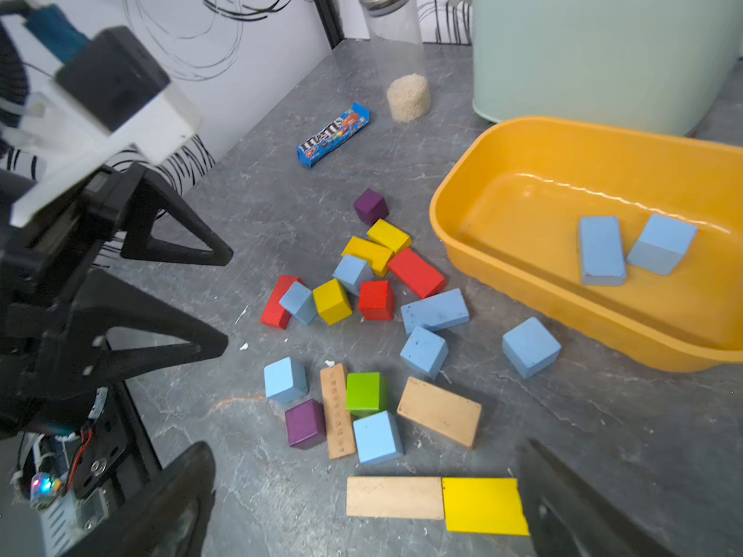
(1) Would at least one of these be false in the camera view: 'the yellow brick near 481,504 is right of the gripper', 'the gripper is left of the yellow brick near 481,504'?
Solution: no
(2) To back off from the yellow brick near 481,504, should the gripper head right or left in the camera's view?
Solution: left
